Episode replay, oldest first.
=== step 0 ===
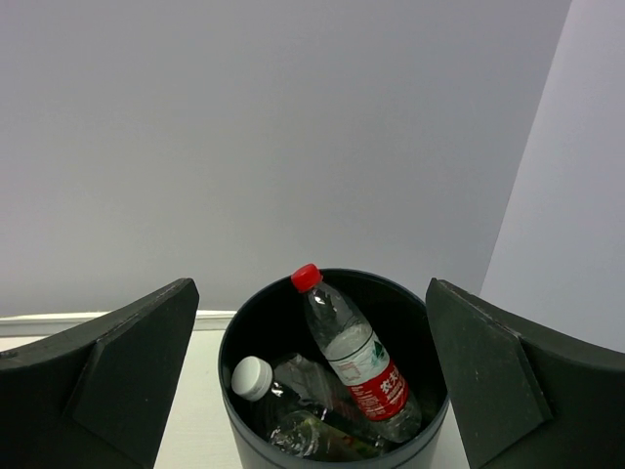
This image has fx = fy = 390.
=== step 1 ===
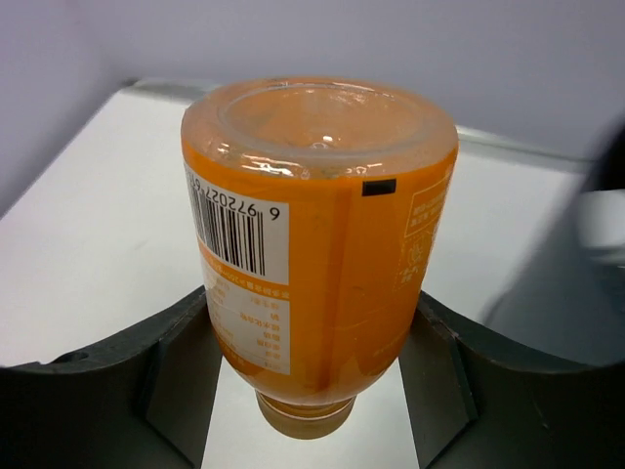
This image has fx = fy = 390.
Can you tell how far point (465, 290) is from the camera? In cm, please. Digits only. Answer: 42.9
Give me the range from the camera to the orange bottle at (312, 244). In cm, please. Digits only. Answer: 7.1
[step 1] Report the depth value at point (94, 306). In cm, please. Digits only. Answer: 50.9
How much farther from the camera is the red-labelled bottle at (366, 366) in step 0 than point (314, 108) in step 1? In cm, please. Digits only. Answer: 31.3
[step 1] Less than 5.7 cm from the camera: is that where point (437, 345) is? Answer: no
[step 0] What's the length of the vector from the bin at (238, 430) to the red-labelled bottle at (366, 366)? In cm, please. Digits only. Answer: 15.5
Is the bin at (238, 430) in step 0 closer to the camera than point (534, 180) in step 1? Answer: yes
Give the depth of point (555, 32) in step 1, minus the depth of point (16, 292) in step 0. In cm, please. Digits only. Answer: -31.1
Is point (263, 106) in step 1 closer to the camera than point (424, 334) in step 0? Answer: yes
